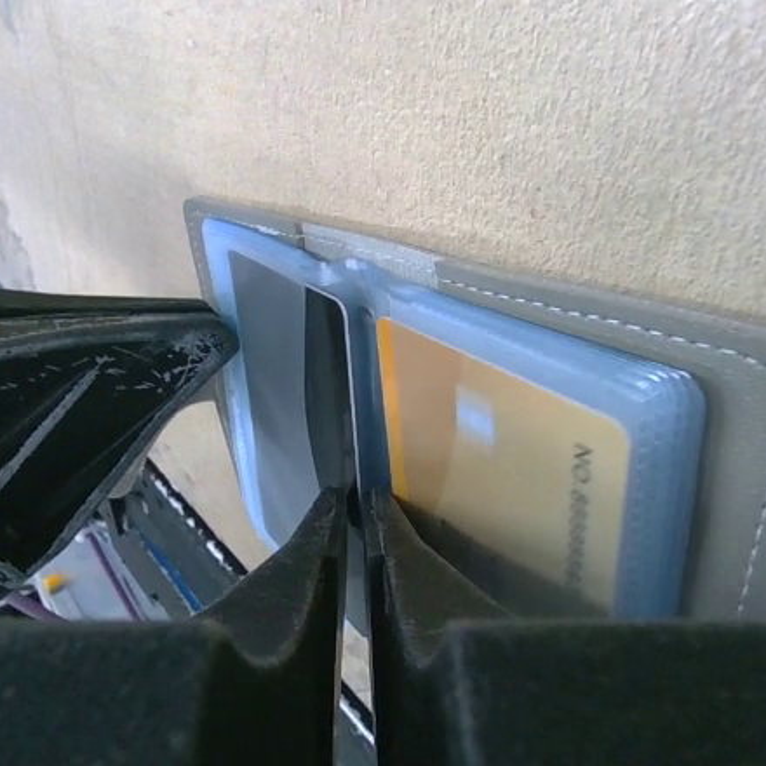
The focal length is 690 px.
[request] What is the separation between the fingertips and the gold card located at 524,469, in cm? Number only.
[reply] 5.3
